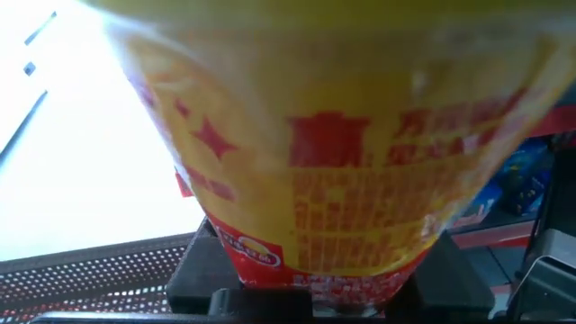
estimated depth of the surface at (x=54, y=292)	16 in
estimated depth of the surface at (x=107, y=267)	16 in
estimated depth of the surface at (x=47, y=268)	15 in
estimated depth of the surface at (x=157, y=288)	17 in
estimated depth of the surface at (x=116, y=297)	17 in
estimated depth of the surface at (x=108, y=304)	17 in
